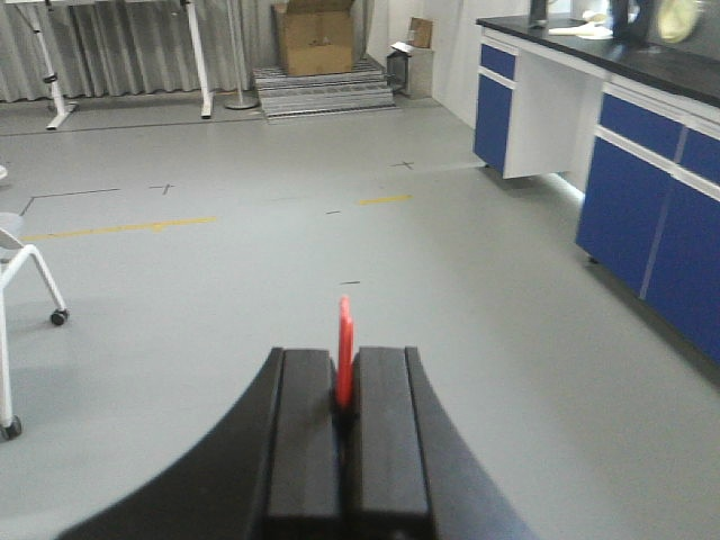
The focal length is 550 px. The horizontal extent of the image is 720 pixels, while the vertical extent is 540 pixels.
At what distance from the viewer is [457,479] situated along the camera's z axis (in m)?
0.08

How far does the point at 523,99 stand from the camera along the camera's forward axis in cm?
241.6

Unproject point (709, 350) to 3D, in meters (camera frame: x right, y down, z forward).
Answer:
(0.978, 0.287, 1.504)

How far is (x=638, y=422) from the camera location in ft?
4.63

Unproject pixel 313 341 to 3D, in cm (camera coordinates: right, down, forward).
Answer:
(-10.1, 29.9, 170.6)

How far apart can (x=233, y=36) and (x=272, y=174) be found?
186.3 cm

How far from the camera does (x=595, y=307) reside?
184.4cm

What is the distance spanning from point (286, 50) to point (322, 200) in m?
1.82

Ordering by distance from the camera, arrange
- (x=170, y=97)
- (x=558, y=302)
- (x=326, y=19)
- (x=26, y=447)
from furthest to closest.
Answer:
(x=170, y=97)
(x=326, y=19)
(x=558, y=302)
(x=26, y=447)

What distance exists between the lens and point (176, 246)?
7.356 ft

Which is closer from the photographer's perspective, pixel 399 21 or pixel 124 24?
pixel 124 24

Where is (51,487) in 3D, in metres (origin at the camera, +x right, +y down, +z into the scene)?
(-0.668, 0.553, 1.267)

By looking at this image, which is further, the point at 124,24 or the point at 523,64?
the point at 124,24

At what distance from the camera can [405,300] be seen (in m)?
1.89

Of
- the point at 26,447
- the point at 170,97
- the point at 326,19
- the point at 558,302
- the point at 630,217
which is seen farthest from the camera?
the point at 170,97

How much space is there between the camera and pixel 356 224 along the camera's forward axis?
7.881ft

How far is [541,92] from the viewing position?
2.41 m

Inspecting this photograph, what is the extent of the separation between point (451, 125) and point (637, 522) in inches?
109.28

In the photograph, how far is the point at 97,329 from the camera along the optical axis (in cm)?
178.3

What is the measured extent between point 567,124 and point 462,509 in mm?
2689

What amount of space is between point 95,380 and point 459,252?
1.34 m

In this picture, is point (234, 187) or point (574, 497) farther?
point (234, 187)

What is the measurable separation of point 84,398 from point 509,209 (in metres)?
1.83
